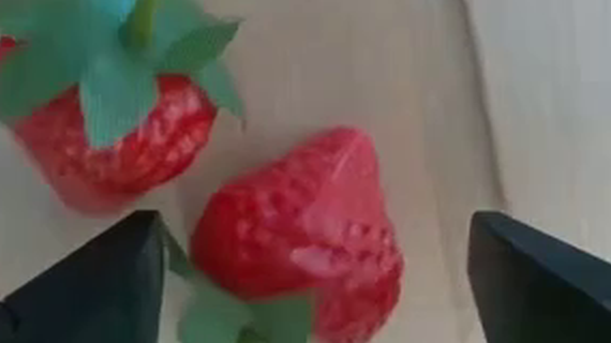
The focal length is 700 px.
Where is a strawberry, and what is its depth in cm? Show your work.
Pixel: (294, 234)
Opposite edges: (236, 178), (401, 271)
Size in the image = √((401 − 236)² + (271 − 178)²) = 189 px
Physical size ≈ 2.8 cm
Distance from the camera = focal length × physical size ÷ size in the image = 700 × 2.8 ÷ 189 = 10.4 cm
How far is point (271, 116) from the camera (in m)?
0.119
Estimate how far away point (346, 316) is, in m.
0.099
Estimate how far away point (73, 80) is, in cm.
8.7
